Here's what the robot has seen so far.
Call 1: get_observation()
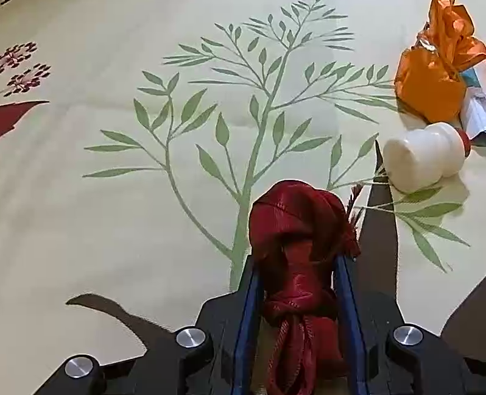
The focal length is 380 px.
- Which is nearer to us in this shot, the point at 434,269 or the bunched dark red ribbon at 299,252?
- The bunched dark red ribbon at 299,252
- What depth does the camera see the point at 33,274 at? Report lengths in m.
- 0.142 m
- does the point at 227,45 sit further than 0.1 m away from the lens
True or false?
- True
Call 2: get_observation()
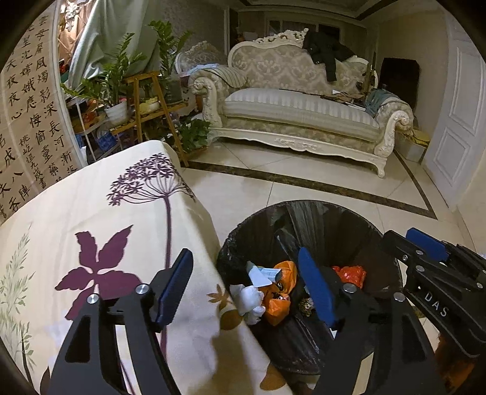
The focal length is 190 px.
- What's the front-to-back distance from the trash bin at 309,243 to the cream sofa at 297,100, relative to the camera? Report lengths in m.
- 0.899 m
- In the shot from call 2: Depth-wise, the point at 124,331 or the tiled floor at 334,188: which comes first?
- The point at 124,331
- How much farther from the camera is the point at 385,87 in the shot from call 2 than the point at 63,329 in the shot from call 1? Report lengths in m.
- 1.940 m
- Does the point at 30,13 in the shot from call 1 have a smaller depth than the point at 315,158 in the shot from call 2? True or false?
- True
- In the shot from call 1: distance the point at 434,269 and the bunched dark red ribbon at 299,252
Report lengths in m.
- 0.063 m
